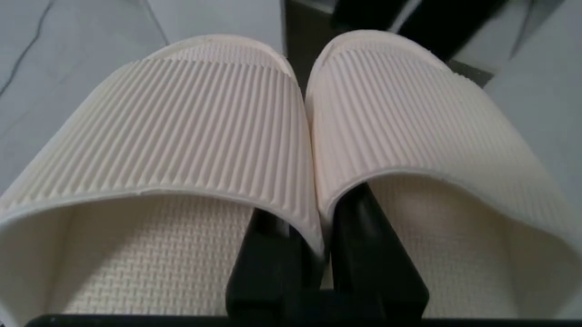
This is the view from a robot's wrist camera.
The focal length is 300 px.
Query: Along the viewing direction, how far away is the spot at pixel [112, 14], in millimetres?
Result: 1041 mm
Query: What's the depth of the spot at pixel [105, 24] in this frame, in millimetres?
Result: 1041 mm
Query: What's the distance between the spot at pixel [64, 89] and the spot at pixel [105, 24], in millimetres?
Result: 276 mm
Query: Is distance camera to the spot at pixel [64, 89] smaller than 700 mm?
Result: Nope
Query: Estimate depth: the spot at pixel [30, 70]. In millimetres, please.
Result: 1011 mm
Query: How far does the spot at pixel [115, 21] lie from the point of view of this shot, in millimetres?
Result: 1038 mm
Query: Can you tell how far the spot at pixel [48, 48] is from the camera, in millimetres?
Result: 1036 mm
